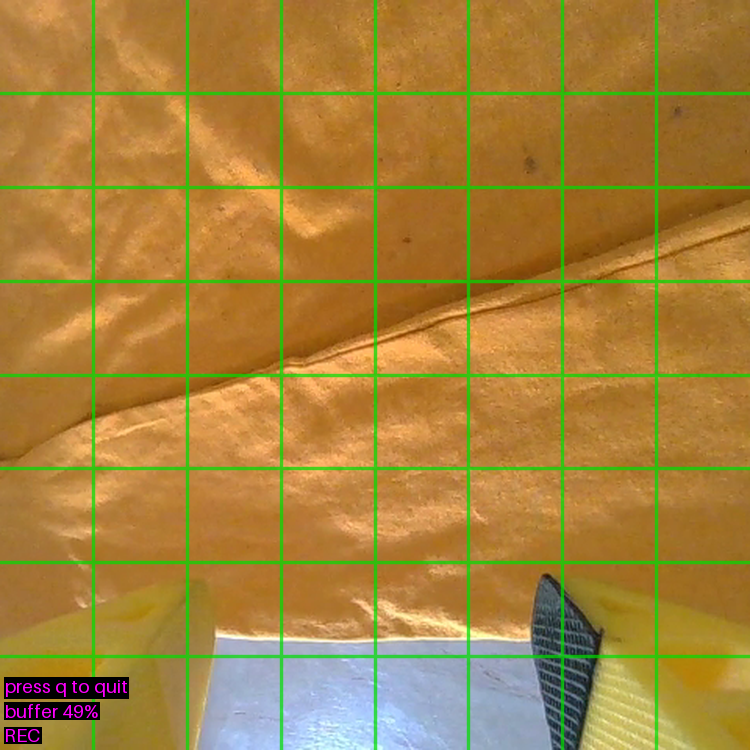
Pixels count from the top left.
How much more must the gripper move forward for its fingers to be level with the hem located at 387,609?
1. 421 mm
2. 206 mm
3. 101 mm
3. 101 mm
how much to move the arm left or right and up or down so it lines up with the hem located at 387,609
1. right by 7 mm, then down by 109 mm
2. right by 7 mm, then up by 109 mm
1. right by 7 mm, then down by 109 mm
